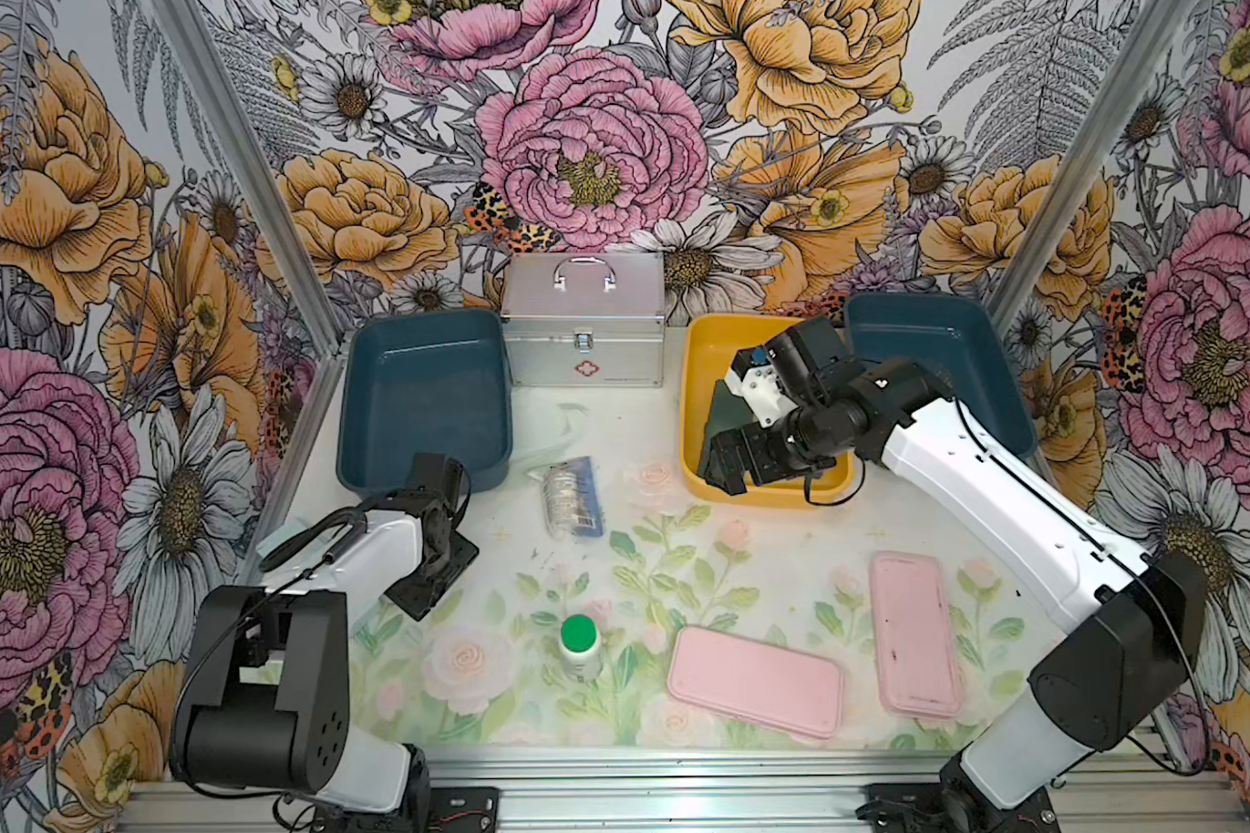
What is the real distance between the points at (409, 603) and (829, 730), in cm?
50.9
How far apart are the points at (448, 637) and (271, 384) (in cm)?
50.7
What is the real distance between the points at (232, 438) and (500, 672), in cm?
50.4
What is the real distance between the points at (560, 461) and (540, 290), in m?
0.272
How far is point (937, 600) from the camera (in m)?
0.895
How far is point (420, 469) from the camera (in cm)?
77.0
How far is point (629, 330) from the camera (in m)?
1.073
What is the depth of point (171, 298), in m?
0.851
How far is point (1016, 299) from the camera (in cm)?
118.8
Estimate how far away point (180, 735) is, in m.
0.442
